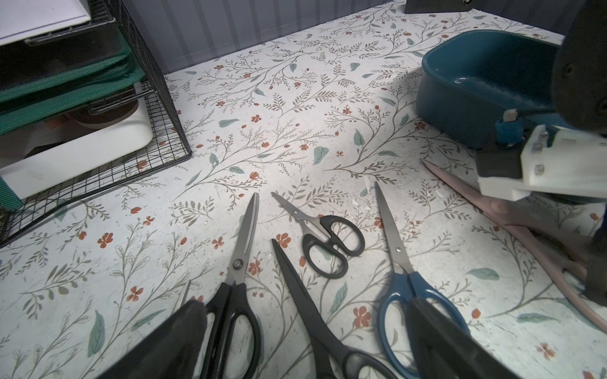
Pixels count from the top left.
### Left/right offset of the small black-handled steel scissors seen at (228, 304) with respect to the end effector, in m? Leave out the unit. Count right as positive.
-0.065

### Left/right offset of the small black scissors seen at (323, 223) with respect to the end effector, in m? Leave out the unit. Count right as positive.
+0.021

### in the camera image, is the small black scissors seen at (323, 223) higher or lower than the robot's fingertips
higher

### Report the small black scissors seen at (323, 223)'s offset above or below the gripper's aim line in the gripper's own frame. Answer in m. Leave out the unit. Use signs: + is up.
-0.044

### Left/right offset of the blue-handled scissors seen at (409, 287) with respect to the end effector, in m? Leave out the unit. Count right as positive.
+0.089

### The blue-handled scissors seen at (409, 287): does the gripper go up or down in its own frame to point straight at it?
down

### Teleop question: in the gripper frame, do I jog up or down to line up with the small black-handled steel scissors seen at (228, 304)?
down

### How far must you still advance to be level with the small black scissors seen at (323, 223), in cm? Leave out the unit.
12.3

